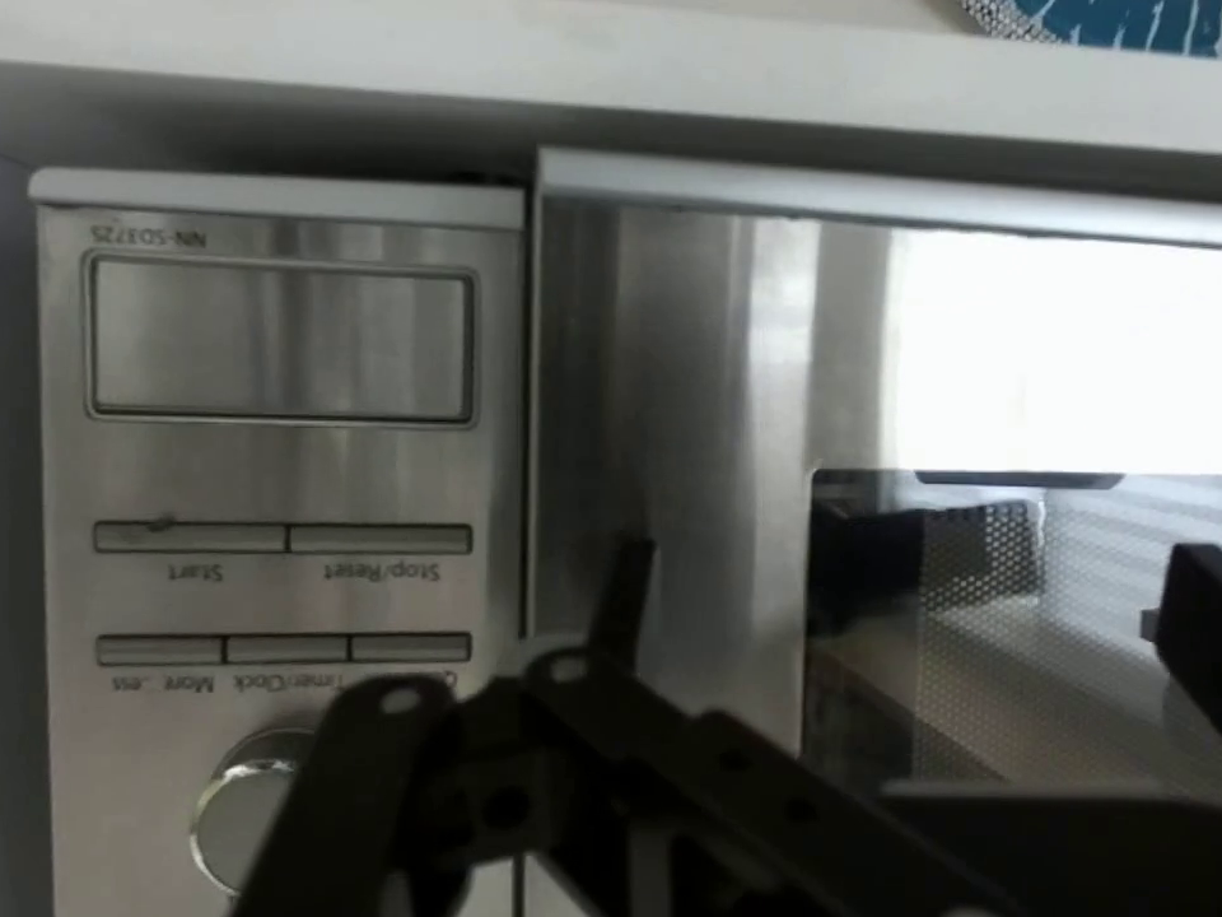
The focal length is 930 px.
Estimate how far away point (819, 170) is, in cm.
20.7
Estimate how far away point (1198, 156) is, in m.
0.191
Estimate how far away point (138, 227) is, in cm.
17.0
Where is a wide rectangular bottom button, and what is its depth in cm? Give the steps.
Pixel: (379, 647)
Edge pixels: (351, 647), (470, 647)
Apparent size = 470 − 351 = 119 px
Physical size ≈ 2.3 cm
Depth = focal length × physical size / apparent size = 930 × 2.3 / 119 = 18.0 cm
